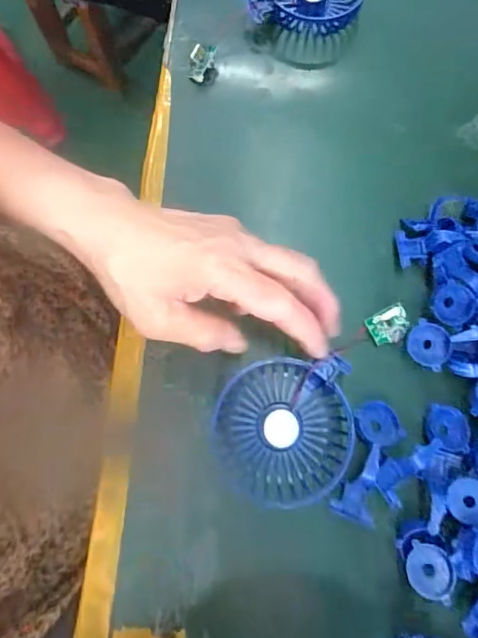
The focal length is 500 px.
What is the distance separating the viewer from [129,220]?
28.6 cm

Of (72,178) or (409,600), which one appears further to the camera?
(409,600)

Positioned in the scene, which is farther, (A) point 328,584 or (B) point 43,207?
(A) point 328,584

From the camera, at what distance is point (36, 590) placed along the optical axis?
41.2 centimetres

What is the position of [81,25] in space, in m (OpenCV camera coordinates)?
(-0.339, -0.634, 1.011)

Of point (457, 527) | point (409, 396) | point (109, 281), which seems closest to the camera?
point (109, 281)

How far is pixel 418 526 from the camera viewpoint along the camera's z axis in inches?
13.32

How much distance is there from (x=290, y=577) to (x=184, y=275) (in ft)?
0.695

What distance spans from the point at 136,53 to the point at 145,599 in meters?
1.053

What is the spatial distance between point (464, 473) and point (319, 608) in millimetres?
126

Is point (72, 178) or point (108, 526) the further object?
point (108, 526)

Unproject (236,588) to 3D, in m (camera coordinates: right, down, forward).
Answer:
(0.000, 0.167, 0.351)

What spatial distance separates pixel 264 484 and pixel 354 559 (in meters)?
0.072

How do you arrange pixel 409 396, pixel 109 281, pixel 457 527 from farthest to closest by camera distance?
pixel 409 396 → pixel 457 527 → pixel 109 281

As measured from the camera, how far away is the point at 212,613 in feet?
1.143

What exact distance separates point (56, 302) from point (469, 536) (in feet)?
1.138

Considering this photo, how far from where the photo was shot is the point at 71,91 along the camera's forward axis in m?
1.130

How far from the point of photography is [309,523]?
1.153ft

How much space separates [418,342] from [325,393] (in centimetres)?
7.5

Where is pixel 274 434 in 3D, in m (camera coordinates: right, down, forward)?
(0.025, 0.073, 0.349)

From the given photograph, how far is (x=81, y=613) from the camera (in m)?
0.352

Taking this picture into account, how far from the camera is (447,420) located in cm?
35.5

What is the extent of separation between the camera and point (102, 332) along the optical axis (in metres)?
0.469
